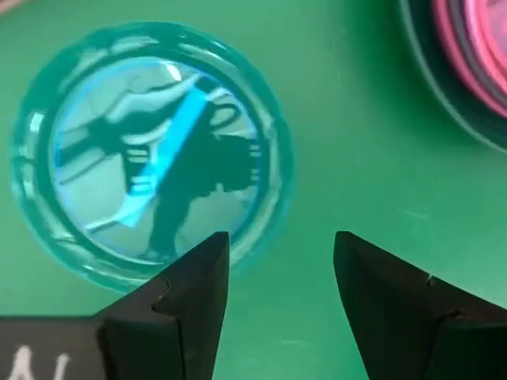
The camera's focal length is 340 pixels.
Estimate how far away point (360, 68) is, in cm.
21.5
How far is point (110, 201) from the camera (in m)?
0.203
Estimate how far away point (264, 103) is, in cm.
20.7
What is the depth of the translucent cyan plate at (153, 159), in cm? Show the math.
Actual size ≈ 15.9 cm
Opposite edges: (14, 182), (282, 120)
Apparent size = √((282 − 14)² + (182 − 120)²) = 275 px
Distance = focal length × actual size / apparent size = 340 × 15.9 / 275 = 19.7 cm
